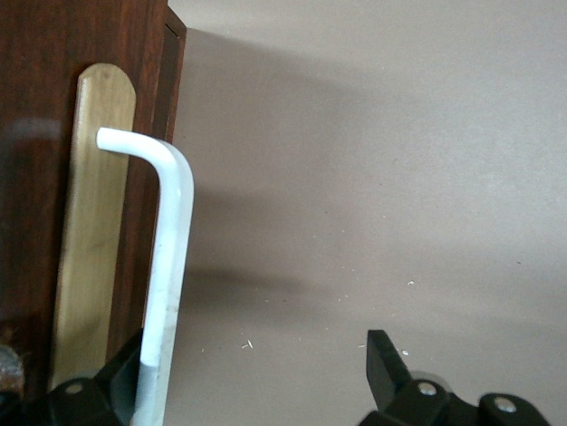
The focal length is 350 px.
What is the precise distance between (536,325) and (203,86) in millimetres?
304

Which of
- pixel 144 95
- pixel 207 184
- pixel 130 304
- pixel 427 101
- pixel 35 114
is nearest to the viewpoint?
pixel 35 114

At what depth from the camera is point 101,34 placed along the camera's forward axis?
5.15 inches

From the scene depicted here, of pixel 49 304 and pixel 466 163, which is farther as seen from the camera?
pixel 466 163

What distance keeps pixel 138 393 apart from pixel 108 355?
60 mm

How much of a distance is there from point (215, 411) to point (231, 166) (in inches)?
7.99

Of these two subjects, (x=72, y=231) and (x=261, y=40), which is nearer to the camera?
(x=72, y=231)

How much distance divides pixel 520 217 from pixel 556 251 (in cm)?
3.5

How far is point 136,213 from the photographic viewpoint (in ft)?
0.586

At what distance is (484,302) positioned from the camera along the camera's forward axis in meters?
0.254

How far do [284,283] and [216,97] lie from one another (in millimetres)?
152

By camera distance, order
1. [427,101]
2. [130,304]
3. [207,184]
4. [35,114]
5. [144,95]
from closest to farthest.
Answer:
[35,114], [144,95], [130,304], [427,101], [207,184]

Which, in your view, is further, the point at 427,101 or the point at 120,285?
the point at 427,101

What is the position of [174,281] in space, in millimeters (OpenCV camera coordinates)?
(-38, 24, 121)

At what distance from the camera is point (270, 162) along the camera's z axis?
0.266m

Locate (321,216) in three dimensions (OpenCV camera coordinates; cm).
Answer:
(2.8, 0.2, 26.5)

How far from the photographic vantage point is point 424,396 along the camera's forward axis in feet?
0.330

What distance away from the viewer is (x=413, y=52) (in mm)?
247

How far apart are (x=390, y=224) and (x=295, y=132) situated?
0.321 feet

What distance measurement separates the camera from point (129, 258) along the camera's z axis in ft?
0.597

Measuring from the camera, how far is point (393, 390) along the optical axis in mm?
114

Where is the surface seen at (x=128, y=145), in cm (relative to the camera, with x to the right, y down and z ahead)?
(-5.5, -2.4, 12.4)

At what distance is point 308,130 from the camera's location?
26.1cm
